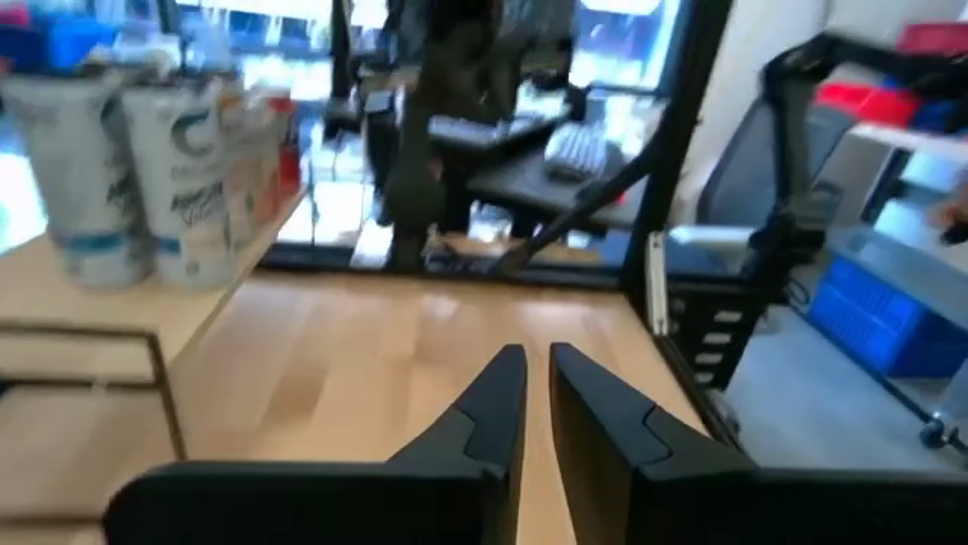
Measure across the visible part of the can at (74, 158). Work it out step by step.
Physical span: about 15.1 cm
Edge pixels: (60, 75), (96, 286)
Span in the image = sqrt((96 - 60)^2 + (286 - 75)^2) = 214 px
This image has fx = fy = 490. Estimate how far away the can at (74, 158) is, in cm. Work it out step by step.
Depth = focal length * physical span / span in the image = 490 * 15.1 / 214 = 34.6 cm
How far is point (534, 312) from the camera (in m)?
0.713
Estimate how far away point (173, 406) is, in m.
0.321
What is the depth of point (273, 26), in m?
2.750
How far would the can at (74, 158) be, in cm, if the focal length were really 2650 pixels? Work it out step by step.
Depth = focal length * physical span / span in the image = 2650 * 15.1 / 214 = 187.0 cm
